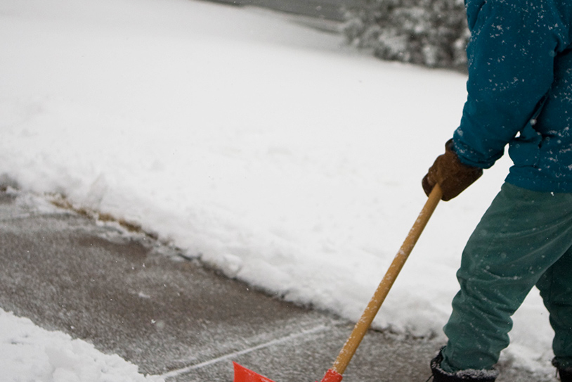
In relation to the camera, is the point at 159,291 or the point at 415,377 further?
the point at 159,291

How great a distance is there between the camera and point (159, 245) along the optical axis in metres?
3.93

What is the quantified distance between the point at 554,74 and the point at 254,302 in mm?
1805

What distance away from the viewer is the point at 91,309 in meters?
3.14

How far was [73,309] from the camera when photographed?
10.2 ft

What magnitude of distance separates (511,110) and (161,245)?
2.34 metres

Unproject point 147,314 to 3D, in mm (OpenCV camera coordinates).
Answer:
(-524, 468, 3154)

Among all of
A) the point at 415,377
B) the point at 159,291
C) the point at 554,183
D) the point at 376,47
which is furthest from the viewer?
the point at 376,47

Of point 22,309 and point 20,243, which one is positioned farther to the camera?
point 20,243

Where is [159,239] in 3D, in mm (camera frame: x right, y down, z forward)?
(-603, 231, 3970)

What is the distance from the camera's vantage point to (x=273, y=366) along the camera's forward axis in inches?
112

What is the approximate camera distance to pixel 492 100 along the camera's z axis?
6.35 ft

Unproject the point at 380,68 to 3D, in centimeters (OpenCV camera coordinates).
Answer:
(123, -159, 1037)

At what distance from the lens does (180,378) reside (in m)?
2.68

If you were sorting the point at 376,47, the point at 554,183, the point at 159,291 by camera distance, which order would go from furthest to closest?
the point at 376,47
the point at 159,291
the point at 554,183

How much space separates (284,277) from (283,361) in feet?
2.33

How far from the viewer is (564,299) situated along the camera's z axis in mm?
2286

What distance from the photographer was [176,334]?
3018 millimetres

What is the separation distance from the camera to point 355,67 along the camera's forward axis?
33.5ft

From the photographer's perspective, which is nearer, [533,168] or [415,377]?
[533,168]

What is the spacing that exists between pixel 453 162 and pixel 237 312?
56.3 inches

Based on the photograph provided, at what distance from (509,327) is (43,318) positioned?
66.7 inches

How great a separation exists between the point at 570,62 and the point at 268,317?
173 cm
